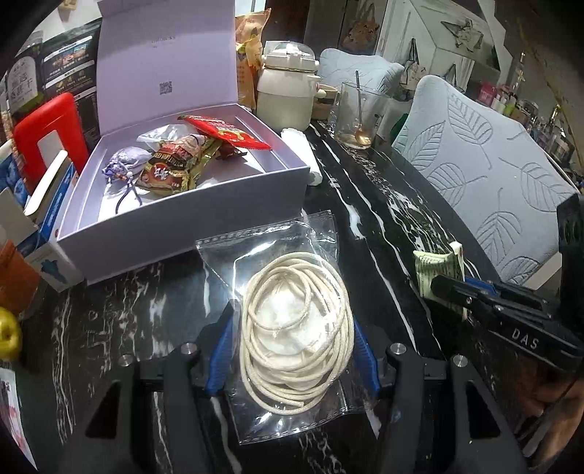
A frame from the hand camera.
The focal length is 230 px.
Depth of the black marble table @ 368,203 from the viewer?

255 mm

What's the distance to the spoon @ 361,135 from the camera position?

335 mm

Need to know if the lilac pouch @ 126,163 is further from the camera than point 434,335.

yes

